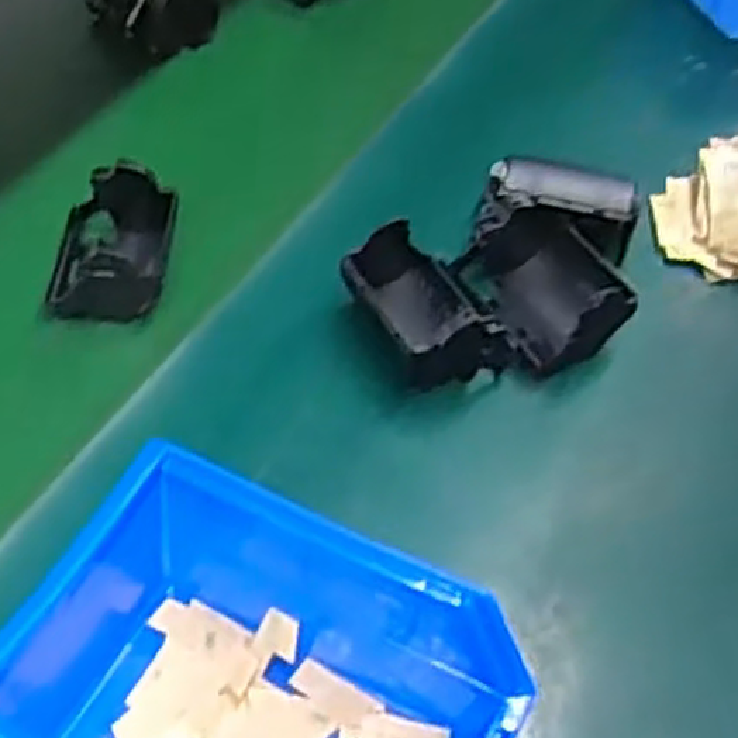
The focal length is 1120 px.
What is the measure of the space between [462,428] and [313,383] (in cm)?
6.7

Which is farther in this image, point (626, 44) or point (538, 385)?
point (626, 44)

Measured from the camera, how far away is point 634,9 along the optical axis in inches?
27.69

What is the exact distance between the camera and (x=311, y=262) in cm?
51.1

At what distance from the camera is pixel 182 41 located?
657mm

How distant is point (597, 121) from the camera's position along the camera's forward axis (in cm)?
63.6

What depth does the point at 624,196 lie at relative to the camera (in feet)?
1.69

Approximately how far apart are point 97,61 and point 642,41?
0.32 metres

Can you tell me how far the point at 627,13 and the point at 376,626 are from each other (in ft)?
1.58

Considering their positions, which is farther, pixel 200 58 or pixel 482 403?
pixel 200 58

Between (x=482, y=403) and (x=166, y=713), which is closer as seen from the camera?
(x=166, y=713)

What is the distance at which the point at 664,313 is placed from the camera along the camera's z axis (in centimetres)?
51.8

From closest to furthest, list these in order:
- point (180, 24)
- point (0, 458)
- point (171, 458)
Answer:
point (171, 458), point (0, 458), point (180, 24)

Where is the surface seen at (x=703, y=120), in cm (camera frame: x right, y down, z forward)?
(17.9, -13.3, 61.8)

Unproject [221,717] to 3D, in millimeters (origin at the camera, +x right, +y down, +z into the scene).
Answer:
(-48, 114, 360)

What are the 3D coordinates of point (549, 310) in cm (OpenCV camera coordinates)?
(8.0, -2.6, 50.2)

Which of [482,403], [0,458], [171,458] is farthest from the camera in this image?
[482,403]

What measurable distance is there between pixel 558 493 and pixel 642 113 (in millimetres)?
262

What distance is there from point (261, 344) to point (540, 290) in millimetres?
129

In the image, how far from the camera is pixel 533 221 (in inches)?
20.08

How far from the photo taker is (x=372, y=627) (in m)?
0.36

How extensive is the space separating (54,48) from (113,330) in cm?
24.7

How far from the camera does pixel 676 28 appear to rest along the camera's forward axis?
688 mm
